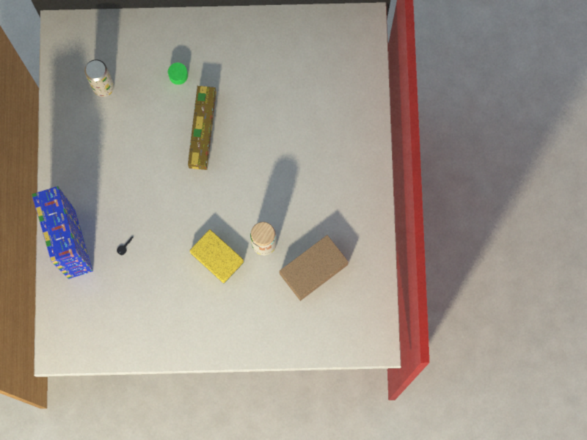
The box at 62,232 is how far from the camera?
2.9 m or so.
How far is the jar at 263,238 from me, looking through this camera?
Maybe 3.0 m.
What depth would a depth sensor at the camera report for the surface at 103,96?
I'd say 3.2 m.
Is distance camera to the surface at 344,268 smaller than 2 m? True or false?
False
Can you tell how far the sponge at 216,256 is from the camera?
Approximately 3.1 m.
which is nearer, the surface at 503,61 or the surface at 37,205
The surface at 37,205 is closest.
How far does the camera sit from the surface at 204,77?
About 3.3 m from the camera.
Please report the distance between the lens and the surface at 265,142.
I'd say 3.2 m.
